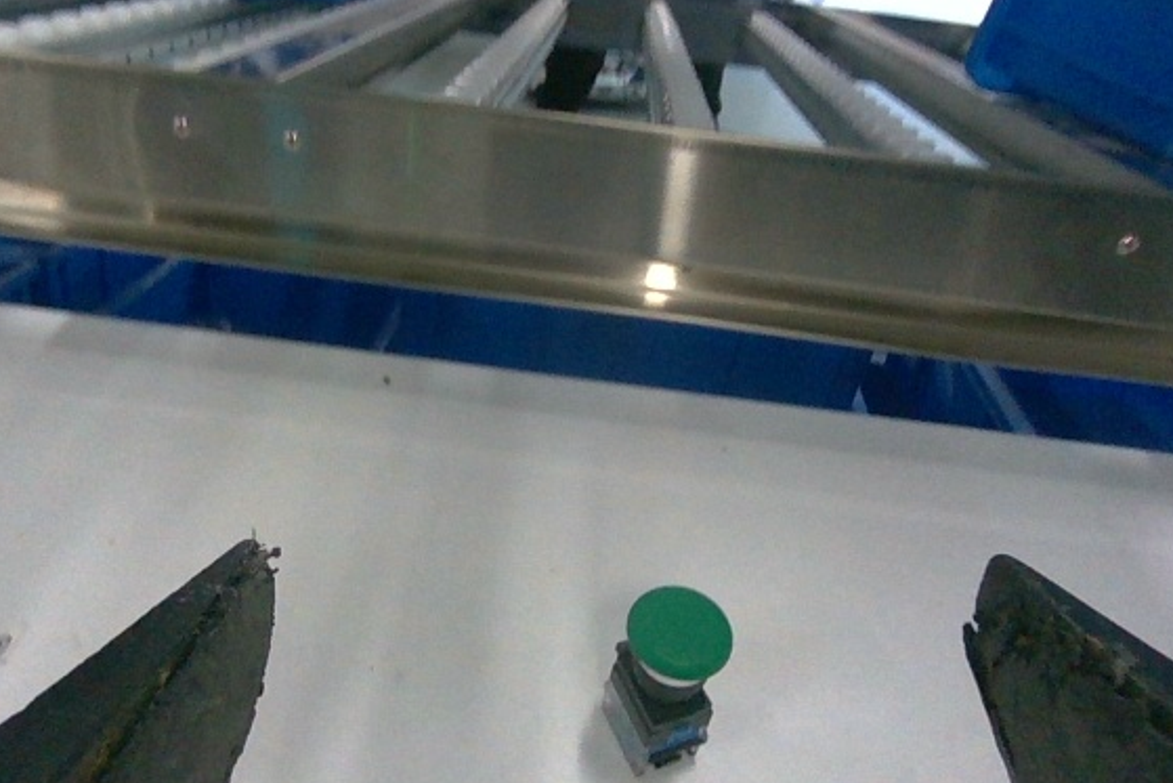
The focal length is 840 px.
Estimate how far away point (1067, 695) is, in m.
0.08
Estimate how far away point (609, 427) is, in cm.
49.2
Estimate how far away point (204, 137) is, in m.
0.41
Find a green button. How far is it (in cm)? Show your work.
Location: (680, 632)
Edges: (628, 633), (731, 633)
Apparent size = 731 - 628 = 103 px
Actual size ≈ 3.7 cm
Depth = focal length × actual size / apparent size = 840 × 3.7 / 103 = 30.2 cm
